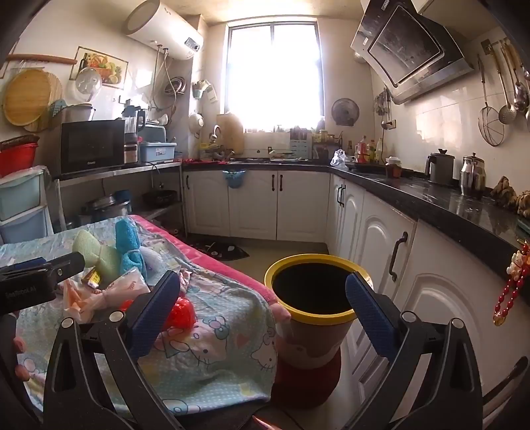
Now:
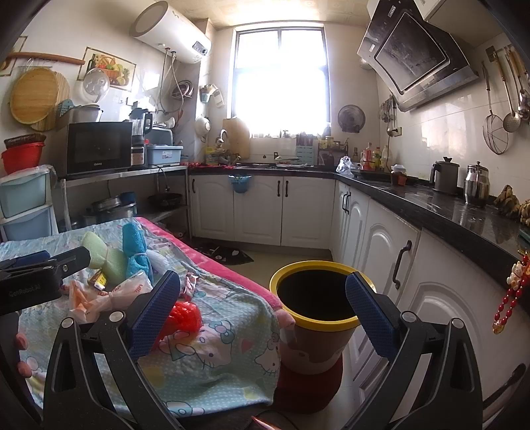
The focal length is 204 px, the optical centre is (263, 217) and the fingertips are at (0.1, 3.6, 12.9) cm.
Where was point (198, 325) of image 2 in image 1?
[192, 321]
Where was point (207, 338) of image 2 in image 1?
[201, 334]
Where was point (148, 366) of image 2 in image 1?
[143, 364]
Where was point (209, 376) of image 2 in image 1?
[204, 373]
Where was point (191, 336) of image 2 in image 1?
[185, 333]
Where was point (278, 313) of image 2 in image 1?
[273, 307]
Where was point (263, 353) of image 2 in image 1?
[259, 348]
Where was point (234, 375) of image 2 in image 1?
[230, 371]
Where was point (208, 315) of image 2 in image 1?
[202, 311]
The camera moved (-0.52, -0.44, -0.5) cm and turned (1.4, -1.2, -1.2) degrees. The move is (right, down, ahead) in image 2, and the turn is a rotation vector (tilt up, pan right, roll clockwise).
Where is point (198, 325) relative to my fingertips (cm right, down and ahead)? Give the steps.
In image 1: (192, 321)
Lens distortion: too large to triangulate
Depth ≈ 25.3 cm
Right of the camera ≈ -9.3 cm
Down from the camera ≈ 15.7 cm
Offset = (right, down, depth) - fingertips = (-9.3, 15.7, 25.3) - (0.1, 3.6, 12.9) = (-9.4, 12.1, 12.4) cm
Between the fingers? no
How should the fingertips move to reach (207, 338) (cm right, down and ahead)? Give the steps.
In image 1: (201, 334)
Lens distortion: too large to triangulate
Depth ≈ 24.3 cm
Right of the camera ≈ -7.8 cm
Down from the camera ≈ 17.2 cm
Offset = (right, down, depth) - fingertips = (-7.8, 17.2, 24.3) - (0.1, 3.6, 12.9) = (-7.9, 13.6, 11.4) cm
Between the fingers? no
